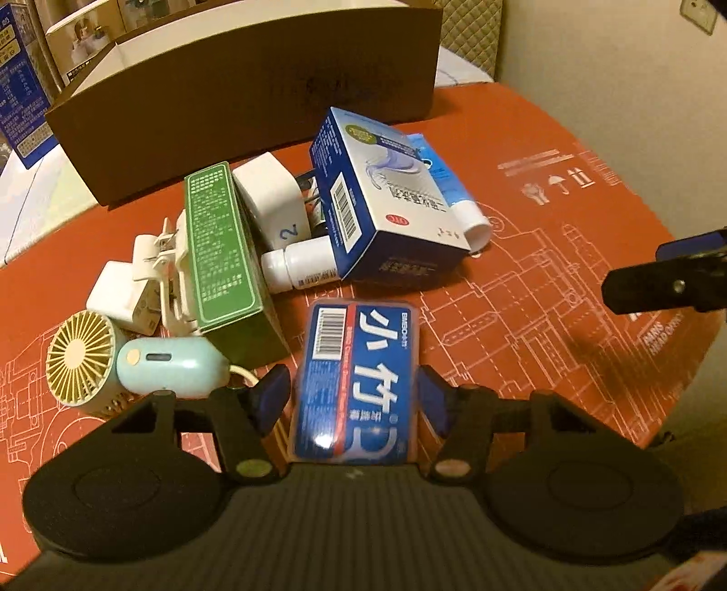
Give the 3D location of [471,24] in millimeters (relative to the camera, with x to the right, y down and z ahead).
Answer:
(299, -677, 631)

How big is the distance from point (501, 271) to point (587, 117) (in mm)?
794

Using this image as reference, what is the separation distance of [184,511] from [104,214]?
1.061 feet

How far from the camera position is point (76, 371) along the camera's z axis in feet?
0.473

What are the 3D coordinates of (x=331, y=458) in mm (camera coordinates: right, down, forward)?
(-9, 66, 120)

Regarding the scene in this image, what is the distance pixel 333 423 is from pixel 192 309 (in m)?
0.101

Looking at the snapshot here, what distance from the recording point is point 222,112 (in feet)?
0.768

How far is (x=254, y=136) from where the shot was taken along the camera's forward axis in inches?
10.48

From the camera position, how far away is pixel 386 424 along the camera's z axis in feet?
0.414

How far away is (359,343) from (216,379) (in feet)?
0.252

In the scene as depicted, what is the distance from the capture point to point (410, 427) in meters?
0.127

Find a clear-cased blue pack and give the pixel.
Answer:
(357,382)

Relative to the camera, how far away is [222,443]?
68mm

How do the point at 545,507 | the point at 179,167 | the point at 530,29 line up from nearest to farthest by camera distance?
the point at 545,507
the point at 179,167
the point at 530,29

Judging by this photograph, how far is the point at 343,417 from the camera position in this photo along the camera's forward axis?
128 millimetres

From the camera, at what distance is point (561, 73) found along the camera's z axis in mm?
633

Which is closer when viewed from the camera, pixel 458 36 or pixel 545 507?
pixel 545 507

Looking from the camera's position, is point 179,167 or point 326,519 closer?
point 326,519
